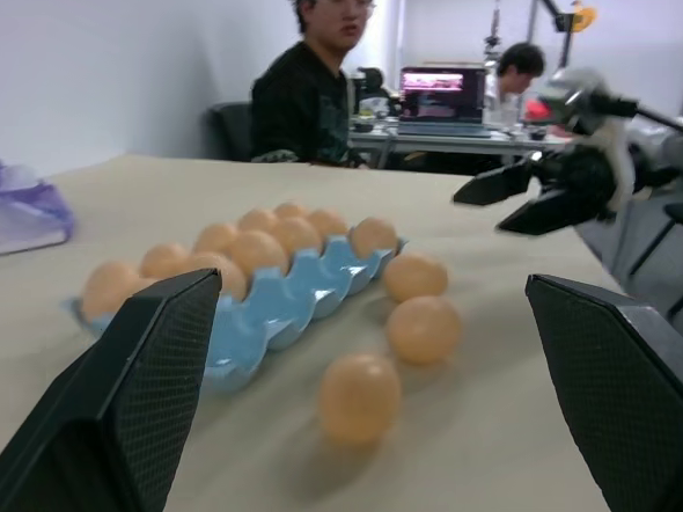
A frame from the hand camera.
What is the depth value of the surface at 293,430? Round it. That's 22 centimeters.
From the camera's point of view, is the surface at 156,423 or the surface at 375,322 farther away? the surface at 375,322
From where this photo was taken, how far away is the surface at 397,249? Round it. It's 38 centimeters away.
Looking at this photo, what's the depth of the surface at 270,246? Round it. Depth: 32 centimeters.
How much distance separates the camera from the surface at 571,311? Round it. I'd say 9 centimeters.
is the camera less than 2.8 centimeters away from the surface at 146,361
(Y/N) N.
